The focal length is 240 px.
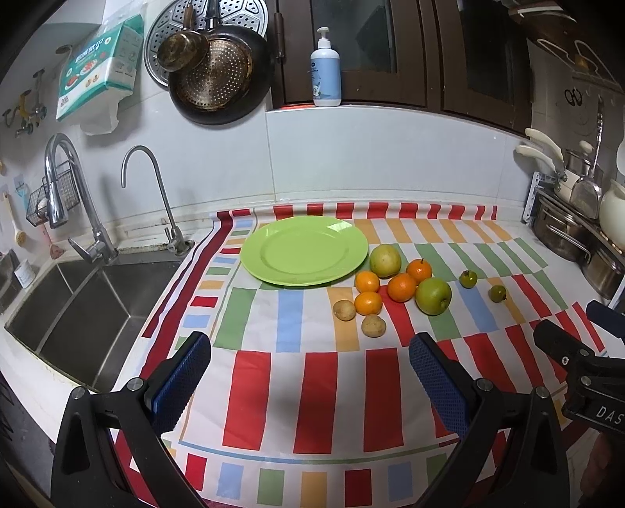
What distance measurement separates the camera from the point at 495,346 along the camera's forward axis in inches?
8.92

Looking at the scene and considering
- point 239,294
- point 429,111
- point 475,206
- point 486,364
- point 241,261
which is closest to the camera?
point 486,364

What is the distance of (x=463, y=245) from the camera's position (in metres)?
0.42

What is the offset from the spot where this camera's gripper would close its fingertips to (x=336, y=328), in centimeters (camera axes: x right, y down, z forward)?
(3.3, 4.2, 15.5)

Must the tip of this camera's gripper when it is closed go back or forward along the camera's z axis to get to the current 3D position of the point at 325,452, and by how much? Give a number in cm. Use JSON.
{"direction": "forward", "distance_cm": 3.5}

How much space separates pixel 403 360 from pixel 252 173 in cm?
46.0

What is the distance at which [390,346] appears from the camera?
0.26 meters

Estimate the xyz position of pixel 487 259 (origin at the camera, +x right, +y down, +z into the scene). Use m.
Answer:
(0.347, -0.011, 0.374)

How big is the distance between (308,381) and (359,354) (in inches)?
2.56

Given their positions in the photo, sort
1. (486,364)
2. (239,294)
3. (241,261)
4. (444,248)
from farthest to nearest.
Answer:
(444,248), (241,261), (239,294), (486,364)

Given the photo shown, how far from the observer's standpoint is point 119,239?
56.0cm

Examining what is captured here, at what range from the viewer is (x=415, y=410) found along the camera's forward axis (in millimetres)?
188

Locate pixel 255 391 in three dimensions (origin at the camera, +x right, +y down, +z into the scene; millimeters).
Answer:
(-56, 131, 220)

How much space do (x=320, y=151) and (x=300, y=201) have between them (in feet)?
0.40

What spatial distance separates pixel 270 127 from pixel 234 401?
0.47m

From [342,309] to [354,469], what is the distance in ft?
0.61

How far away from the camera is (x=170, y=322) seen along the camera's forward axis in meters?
0.30

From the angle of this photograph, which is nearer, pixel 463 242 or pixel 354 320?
pixel 354 320

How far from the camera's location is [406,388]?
211 millimetres

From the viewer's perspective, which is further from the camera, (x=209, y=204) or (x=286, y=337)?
(x=209, y=204)

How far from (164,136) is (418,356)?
23.93 inches

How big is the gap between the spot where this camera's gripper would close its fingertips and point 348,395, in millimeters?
132

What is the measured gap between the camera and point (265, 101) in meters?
0.40

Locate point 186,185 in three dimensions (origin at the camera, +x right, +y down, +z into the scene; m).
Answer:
(-0.297, -0.191, 0.499)

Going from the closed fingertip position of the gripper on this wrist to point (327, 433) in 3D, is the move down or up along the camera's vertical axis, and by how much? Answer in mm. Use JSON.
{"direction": "down", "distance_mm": 120}

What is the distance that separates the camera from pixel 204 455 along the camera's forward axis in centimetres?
15.7

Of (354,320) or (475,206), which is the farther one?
(475,206)
